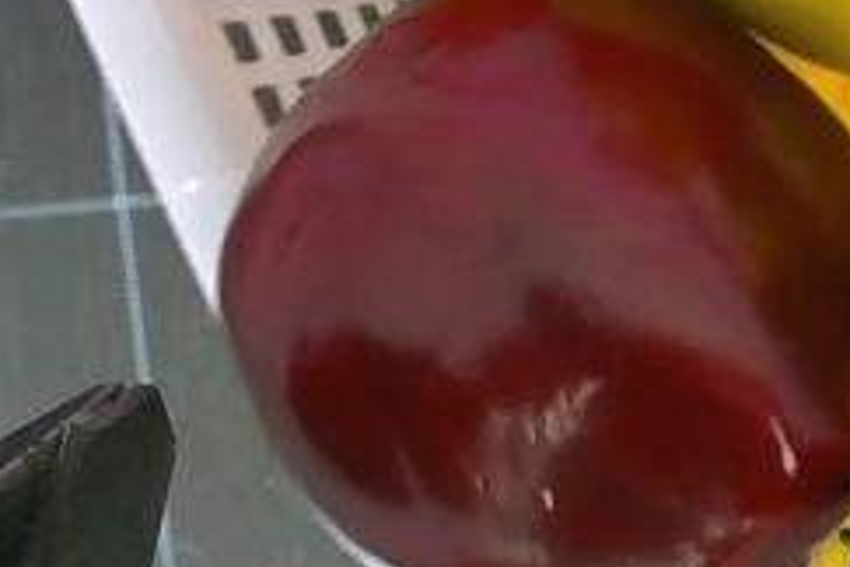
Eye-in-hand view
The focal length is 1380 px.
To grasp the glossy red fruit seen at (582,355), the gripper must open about 7.7 cm.
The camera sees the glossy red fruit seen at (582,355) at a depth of 13.0 cm.
